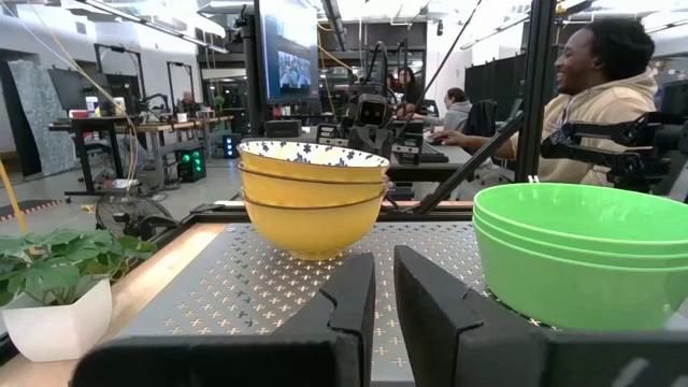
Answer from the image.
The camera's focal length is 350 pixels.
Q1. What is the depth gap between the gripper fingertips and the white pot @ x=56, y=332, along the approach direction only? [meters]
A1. 0.180

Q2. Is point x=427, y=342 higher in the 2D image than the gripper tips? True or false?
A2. false

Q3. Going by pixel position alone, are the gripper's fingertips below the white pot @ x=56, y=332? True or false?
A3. false

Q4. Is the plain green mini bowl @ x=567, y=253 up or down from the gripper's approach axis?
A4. down

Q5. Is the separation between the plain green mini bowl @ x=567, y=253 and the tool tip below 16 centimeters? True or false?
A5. true

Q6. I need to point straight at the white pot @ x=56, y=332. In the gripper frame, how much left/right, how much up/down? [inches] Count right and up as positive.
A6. -11.9, -7.5

